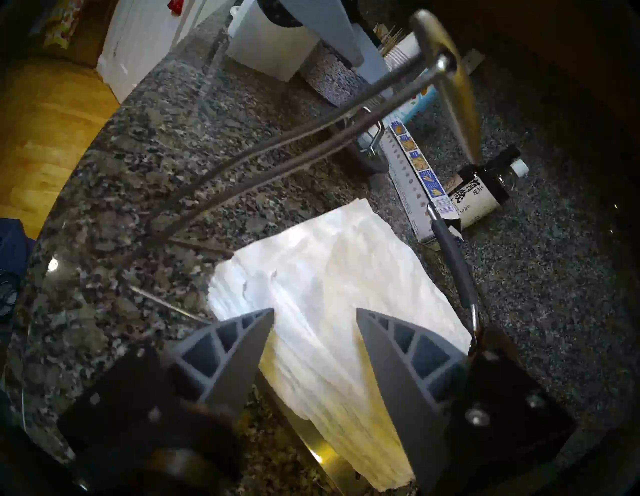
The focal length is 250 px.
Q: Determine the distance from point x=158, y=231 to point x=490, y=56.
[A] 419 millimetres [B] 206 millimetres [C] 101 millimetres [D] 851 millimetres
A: [D]
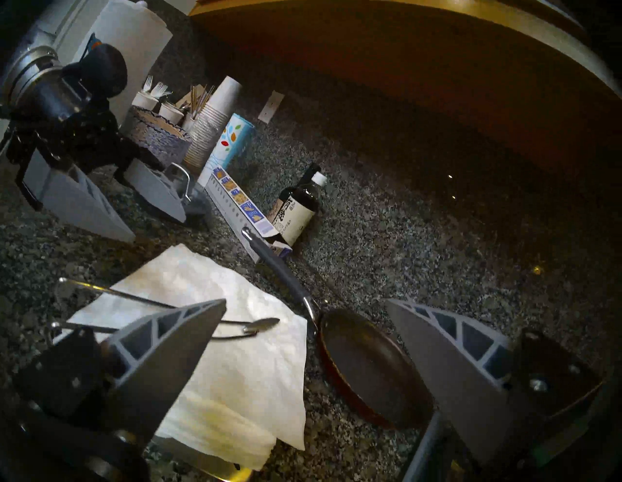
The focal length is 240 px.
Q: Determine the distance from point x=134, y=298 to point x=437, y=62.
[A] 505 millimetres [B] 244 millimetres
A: [A]
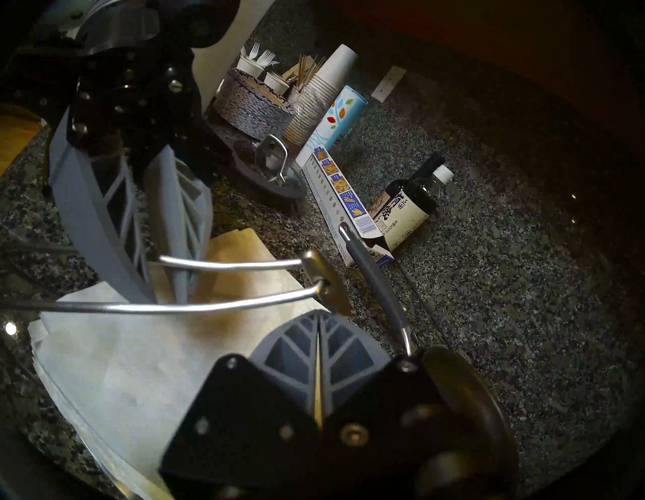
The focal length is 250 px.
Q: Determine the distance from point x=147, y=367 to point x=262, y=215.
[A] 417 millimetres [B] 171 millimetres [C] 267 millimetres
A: [C]
